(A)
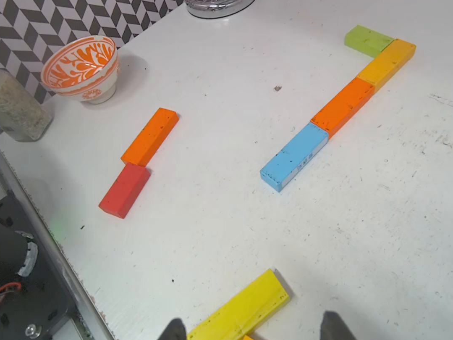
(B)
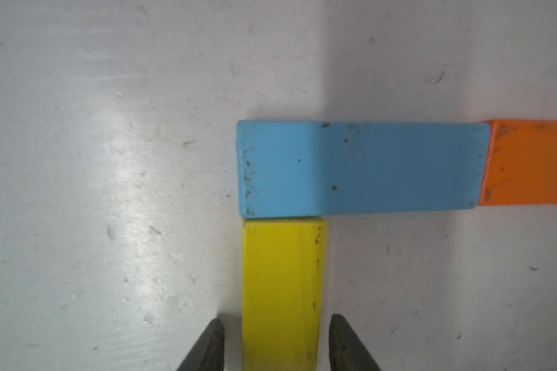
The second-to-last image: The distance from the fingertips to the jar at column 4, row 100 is 0.43 m.
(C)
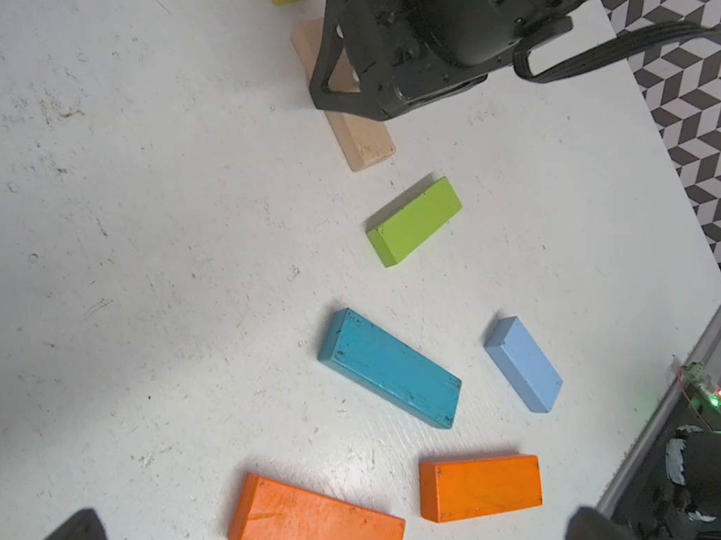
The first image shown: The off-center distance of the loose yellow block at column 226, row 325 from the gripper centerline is 0.01 m to the left.
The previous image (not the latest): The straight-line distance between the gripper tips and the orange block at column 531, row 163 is 0.11 m.
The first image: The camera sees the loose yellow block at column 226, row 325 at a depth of 0.23 m.
